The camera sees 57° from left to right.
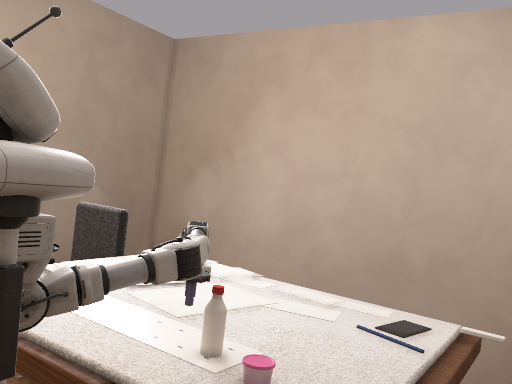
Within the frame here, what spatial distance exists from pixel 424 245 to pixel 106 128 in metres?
2.703

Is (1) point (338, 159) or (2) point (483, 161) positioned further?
(1) point (338, 159)

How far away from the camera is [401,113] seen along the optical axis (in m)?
3.356

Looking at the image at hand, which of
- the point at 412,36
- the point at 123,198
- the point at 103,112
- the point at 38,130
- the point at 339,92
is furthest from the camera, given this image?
the point at 123,198

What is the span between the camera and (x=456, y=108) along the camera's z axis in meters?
3.158

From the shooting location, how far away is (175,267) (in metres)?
1.089

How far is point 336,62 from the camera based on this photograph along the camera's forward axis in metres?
3.648

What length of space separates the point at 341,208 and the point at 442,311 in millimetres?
987

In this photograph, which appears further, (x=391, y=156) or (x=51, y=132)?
(x=391, y=156)

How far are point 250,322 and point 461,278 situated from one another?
178.4 centimetres

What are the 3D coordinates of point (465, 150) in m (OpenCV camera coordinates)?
(1.373, -0.272, 3.115)

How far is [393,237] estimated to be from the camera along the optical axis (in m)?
3.343

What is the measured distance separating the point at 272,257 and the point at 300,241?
0.291 m

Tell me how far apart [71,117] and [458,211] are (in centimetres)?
294.3

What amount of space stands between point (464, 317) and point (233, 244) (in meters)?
1.882

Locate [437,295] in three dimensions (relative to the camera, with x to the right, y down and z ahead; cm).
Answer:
(120.8, 68.9, 316.5)

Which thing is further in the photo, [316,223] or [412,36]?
[316,223]

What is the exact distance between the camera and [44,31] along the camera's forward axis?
3.487 m

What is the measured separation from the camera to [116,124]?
13.526ft

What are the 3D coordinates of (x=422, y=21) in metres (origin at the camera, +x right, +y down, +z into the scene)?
(1.159, -1.187, 3.308)

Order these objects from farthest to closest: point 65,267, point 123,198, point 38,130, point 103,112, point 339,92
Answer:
point 123,198, point 103,112, point 339,92, point 65,267, point 38,130

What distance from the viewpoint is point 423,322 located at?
2262 mm

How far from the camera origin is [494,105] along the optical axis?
3.034 m
